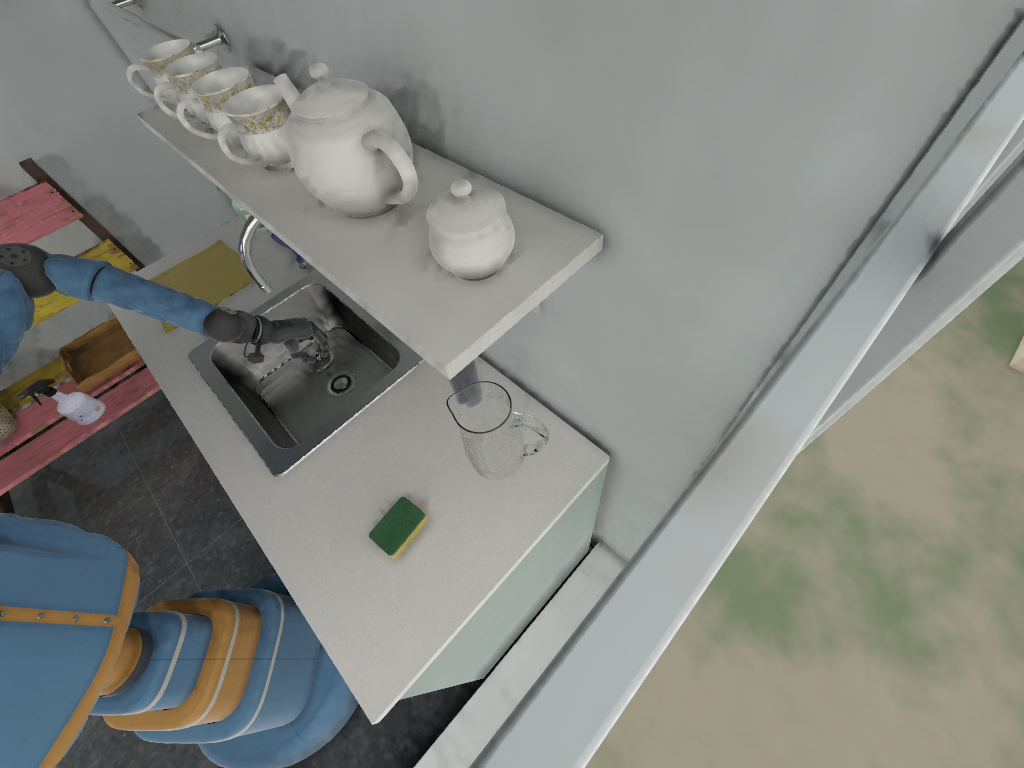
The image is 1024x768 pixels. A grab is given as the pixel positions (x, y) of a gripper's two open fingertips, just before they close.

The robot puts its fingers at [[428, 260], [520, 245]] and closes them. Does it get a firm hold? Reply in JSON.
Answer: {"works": false, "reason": "slips"}

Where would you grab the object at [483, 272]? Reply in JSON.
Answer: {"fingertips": [[421, 226], [512, 207]]}

